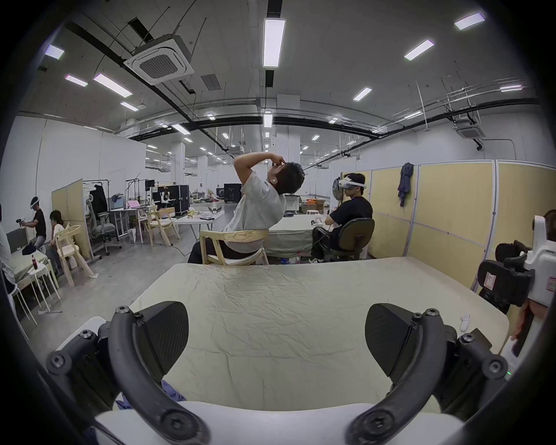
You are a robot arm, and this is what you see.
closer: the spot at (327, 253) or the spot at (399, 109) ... the spot at (327, 253)
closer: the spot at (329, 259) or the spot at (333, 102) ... the spot at (329, 259)
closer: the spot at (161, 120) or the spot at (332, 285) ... the spot at (332, 285)
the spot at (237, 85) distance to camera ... 16 feet
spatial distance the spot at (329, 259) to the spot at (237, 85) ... 22 feet
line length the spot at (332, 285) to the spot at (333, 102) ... 27 feet
